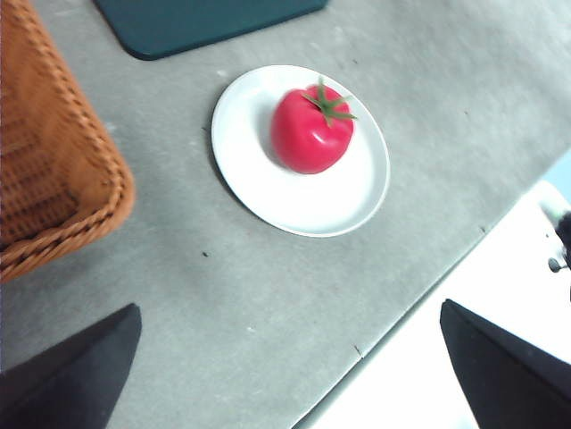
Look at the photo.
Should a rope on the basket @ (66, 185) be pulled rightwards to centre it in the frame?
Yes
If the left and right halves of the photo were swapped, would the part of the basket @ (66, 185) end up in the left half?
No
